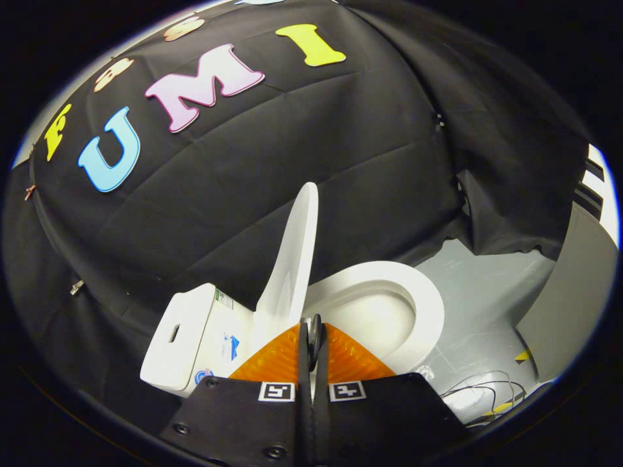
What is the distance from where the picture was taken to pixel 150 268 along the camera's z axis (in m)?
0.64

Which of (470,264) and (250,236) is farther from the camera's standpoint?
(470,264)

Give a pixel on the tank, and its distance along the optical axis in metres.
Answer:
(187,337), 0.346 metres

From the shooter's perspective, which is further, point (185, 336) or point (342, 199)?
point (342, 199)

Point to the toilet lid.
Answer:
(296, 259)

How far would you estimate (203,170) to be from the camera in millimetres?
579

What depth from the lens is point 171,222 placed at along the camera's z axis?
0.61 metres

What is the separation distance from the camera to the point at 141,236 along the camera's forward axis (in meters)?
0.59

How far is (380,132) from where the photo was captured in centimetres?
65.6

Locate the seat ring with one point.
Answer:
[411,305]

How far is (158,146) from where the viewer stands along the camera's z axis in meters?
0.50

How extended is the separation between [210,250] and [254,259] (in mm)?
162

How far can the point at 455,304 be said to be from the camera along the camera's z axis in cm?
68.8

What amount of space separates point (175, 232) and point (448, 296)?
3.642ft

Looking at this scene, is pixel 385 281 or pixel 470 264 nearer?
pixel 385 281

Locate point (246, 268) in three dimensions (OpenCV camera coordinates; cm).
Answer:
(-24.0, 14.5, 74.6)

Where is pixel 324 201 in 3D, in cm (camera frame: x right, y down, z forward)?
(4.3, -12.6, 71.6)

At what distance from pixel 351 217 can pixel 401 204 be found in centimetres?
22.6

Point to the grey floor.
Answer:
(486,292)

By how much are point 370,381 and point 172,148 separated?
2.478 feet

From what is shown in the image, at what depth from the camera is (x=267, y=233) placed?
0.72 meters
